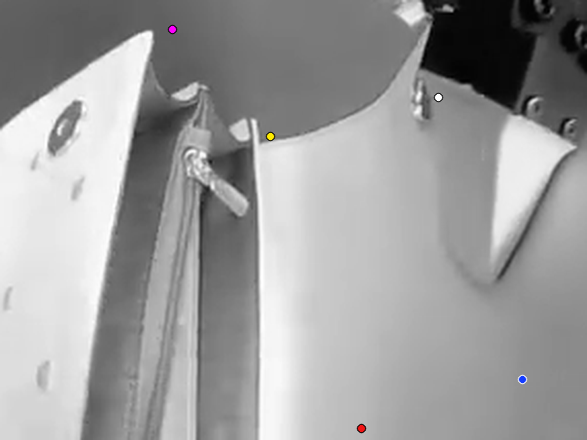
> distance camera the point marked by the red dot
Depth: 11.5 cm.
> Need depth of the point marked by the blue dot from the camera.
8.1 cm.
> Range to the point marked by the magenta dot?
Roughly 31.4 cm from the viewpoint.
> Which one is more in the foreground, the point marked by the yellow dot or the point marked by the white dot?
Looks like the point marked by the white dot.
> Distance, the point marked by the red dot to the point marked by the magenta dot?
Roughly 31.1 cm in a straight line.
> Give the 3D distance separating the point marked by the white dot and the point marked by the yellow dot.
The distance is about 25.8 cm.
